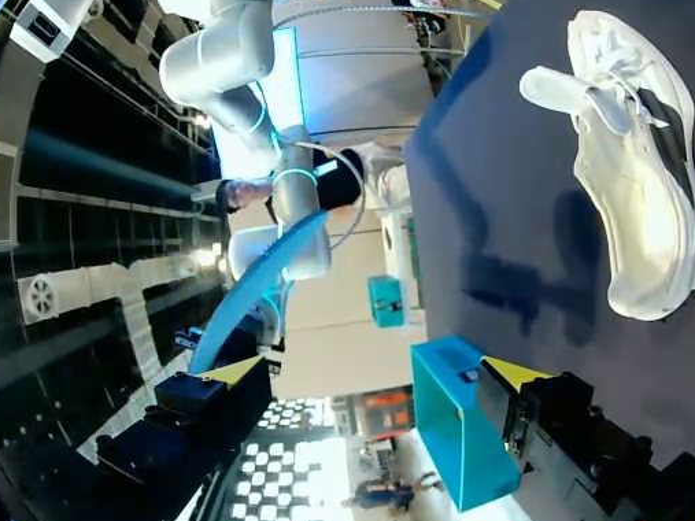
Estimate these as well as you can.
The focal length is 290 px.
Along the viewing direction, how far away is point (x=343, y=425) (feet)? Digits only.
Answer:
13.0
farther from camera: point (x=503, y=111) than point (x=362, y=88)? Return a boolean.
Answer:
False
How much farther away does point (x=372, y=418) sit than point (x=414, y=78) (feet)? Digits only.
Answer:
6.0
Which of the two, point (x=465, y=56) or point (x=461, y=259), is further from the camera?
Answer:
point (x=461, y=259)
